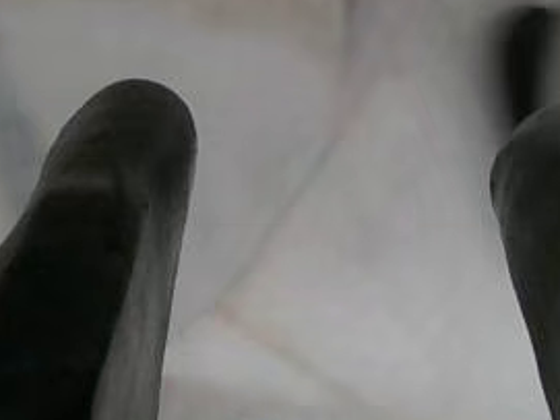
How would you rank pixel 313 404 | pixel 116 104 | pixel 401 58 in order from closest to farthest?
pixel 116 104
pixel 401 58
pixel 313 404

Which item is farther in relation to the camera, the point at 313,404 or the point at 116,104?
the point at 313,404

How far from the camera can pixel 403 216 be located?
646mm

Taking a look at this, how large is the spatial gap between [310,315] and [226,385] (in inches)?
3.78

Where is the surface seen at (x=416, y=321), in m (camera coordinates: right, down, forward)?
(0.106, 0.086, 0.669)

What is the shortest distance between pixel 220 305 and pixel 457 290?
0.189 meters

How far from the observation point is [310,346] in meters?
0.689

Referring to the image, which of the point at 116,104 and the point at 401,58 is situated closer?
the point at 116,104

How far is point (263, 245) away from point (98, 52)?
0.199 metres

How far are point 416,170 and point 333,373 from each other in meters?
0.180

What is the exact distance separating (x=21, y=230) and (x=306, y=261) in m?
0.601

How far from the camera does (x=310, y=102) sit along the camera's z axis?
63.1 cm

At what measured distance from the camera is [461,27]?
598mm

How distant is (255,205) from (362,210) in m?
0.084

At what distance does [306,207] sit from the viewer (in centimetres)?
65.6

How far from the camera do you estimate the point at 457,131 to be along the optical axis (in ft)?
2.035

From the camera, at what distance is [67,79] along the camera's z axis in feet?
2.169

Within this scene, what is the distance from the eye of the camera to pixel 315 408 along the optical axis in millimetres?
704

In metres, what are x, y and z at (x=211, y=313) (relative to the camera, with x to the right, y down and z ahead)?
(-0.056, 0.082, 0.694)

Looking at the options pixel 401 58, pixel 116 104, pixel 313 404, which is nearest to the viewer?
pixel 116 104

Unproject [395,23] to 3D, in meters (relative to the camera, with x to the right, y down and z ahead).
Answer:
(0.084, -0.136, 0.604)

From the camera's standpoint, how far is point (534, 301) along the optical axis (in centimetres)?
9.2
